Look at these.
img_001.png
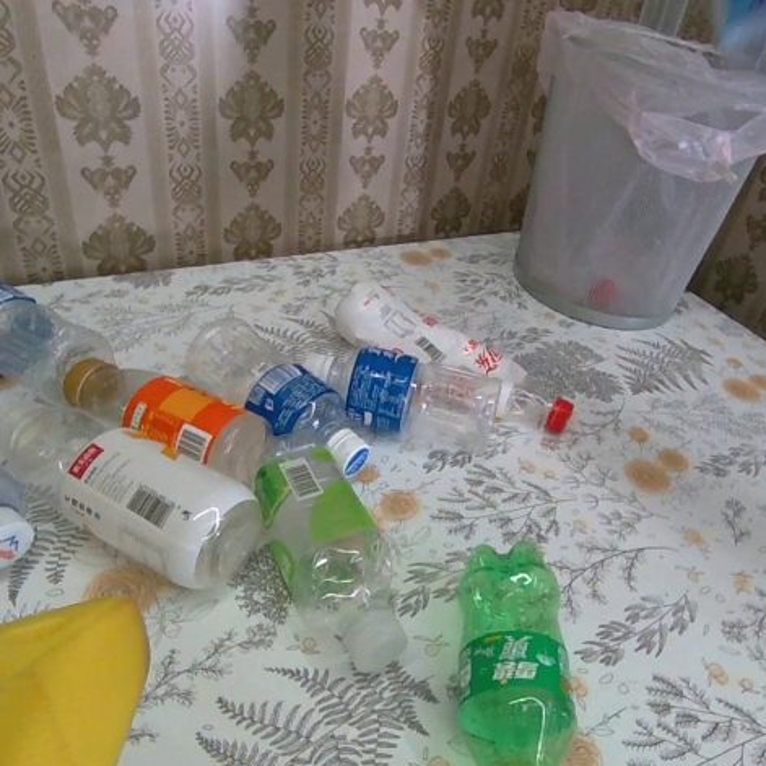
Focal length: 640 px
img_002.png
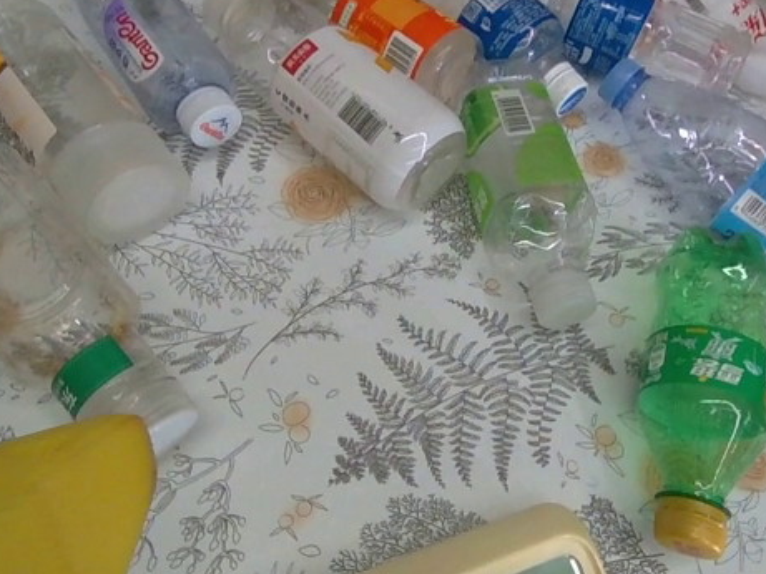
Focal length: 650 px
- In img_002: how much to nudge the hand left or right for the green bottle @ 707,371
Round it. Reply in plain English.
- Best guess: 11 cm right.
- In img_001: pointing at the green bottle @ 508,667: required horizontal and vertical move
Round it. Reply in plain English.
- 3 cm right and 19 cm down to line up with the green bottle @ 508,667.
